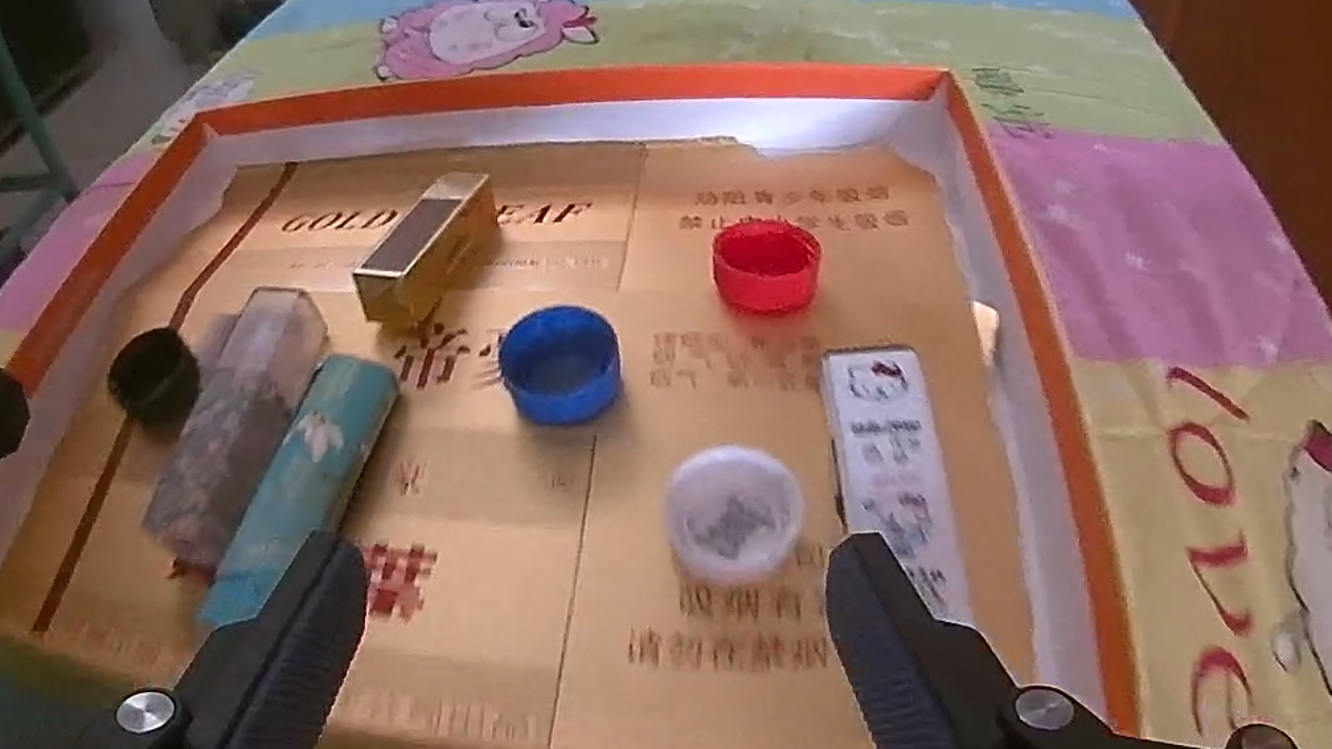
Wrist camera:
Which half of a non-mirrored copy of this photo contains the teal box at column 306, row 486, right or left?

left

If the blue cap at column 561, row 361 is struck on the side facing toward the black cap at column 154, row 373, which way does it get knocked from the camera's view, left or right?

right

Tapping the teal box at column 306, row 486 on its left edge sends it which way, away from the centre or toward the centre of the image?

toward the centre

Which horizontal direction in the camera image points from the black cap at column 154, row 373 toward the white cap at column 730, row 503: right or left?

right

